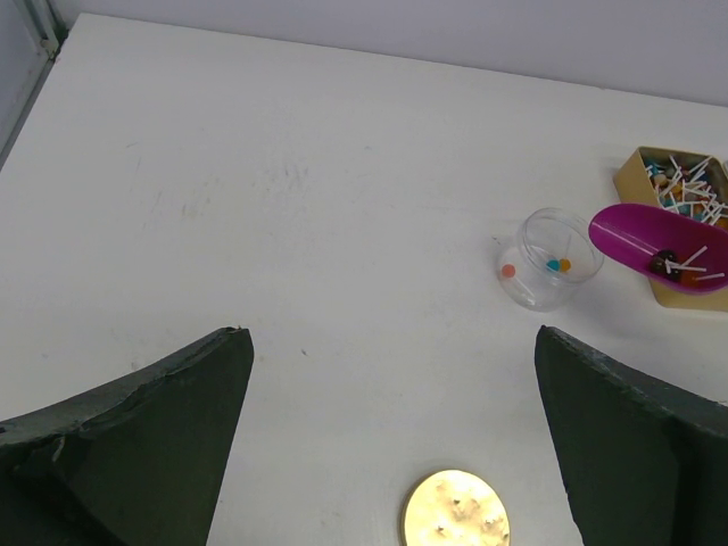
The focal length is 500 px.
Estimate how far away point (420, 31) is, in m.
0.64
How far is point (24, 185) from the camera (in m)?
0.46
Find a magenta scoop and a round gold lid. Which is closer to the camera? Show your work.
Magenta scoop: pixel (635, 230), depth ≈ 42.4 cm
Round gold lid: pixel (454, 516), depth ≈ 36.8 cm
Depths: 36.8 < 42.4
Answer: round gold lid
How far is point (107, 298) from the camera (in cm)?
41.5
